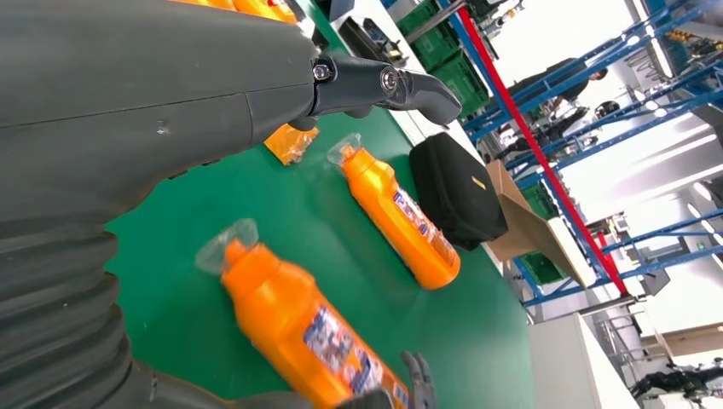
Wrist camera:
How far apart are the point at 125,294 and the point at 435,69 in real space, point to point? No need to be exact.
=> 232 cm
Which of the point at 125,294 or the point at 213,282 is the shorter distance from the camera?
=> The point at 125,294
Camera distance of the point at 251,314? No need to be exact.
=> 29 cm
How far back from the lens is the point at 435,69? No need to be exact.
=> 230 cm
